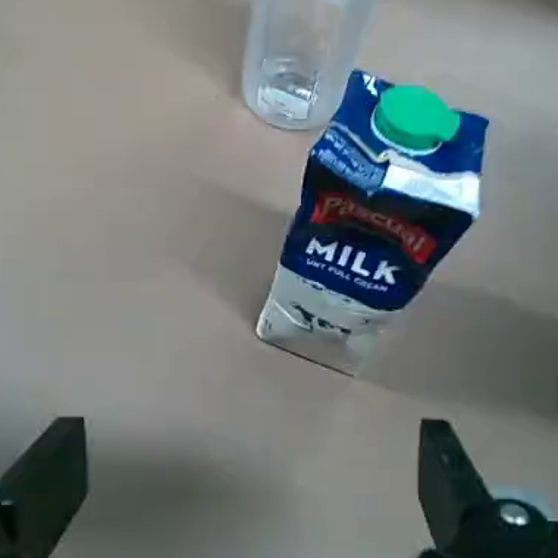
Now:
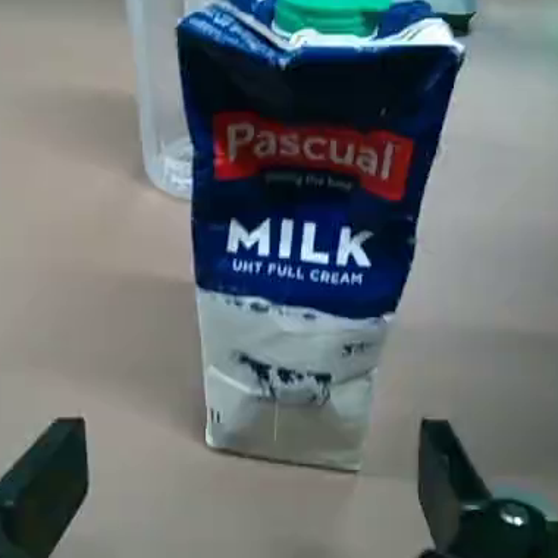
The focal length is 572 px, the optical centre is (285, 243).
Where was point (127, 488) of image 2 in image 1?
[199, 352]
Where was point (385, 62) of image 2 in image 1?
[431, 207]
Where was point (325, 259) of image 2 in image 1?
[366, 273]
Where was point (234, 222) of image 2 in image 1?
[314, 239]
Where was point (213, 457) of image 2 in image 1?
[259, 343]
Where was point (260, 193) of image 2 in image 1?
[336, 229]
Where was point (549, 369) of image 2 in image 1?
[514, 336]
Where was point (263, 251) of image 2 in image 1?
[328, 258]
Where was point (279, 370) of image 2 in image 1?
[319, 319]
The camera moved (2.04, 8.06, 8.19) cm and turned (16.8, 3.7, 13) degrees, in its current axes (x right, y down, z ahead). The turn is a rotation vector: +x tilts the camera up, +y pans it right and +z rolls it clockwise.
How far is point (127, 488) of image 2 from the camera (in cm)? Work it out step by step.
Match in image 1: (199, 352)
Lens distortion: small
Without the rotation = (199, 352) rotated by (-16.8, -3.7, -13) degrees = (200, 567)
Disparity in y = 567 - 488 = 79 px
Pixels from centre = 567 - 243 = 324 px
Depth = (focal length * move down - pixels from centre * move ahead) / disparity = (572 * 8.06 - 324 * 8.19) / 79 = (4610.32 - 2653.56) / 79 = 1956.76 / 79 = 24.8 cm
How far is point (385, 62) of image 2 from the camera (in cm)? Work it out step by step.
Match in image 1: (431, 207)
Lens distortion: small
Without the rotation = (431, 207) rotated by (-16.8, -3.7, -13) degrees = (402, 347)
Disparity in y = 347 - 62 = 285 px
Pixels from centre = 347 - 243 = 104 px
Depth = (focal length * move down - pixels from centre * move ahead) / disparity = (572 * 8.06 - 104 * 8.19) / 285 = (4610.32 - 851.76) / 285 = 3758.56 / 285 = 13.2 cm
